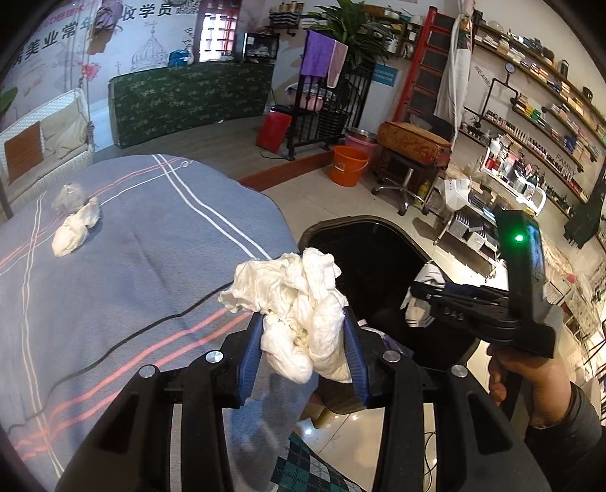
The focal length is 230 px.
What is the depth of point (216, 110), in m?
2.028
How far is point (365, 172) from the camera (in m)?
2.018
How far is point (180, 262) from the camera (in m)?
0.205
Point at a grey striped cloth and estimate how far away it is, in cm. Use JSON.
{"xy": [133, 265], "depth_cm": 19.4}
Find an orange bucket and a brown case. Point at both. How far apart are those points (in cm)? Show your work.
Orange bucket: at (349, 167), depth: about 162.2 cm
Brown case: at (413, 144), depth: about 129.7 cm
Gap in the image plane: about 40.0 cm
Depth gap = 162.2 - 129.7 = 32.5 cm
Distance = sqrt(gap in the image plane^2 + depth gap^2) = sqrt(40.0^2 + 32.5^2) = 51.5 cm
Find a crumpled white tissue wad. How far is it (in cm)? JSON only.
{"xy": [299, 303], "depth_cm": 11.0}
